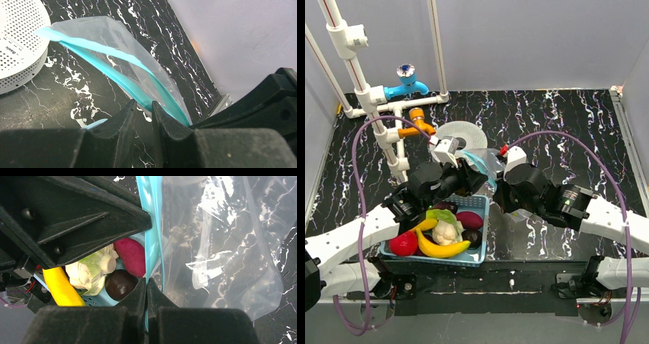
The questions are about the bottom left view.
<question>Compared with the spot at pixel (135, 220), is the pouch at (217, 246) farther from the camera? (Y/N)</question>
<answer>Y</answer>
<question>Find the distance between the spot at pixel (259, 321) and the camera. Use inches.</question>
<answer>About 11.0 in</answer>
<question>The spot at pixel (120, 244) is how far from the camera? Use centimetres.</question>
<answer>About 30.6 cm</answer>
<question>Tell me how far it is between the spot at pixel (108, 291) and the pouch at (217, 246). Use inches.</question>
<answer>About 9.1 in</answer>
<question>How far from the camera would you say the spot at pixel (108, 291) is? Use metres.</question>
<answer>About 0.291 m</answer>
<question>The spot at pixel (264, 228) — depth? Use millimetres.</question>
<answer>About 282 mm</answer>
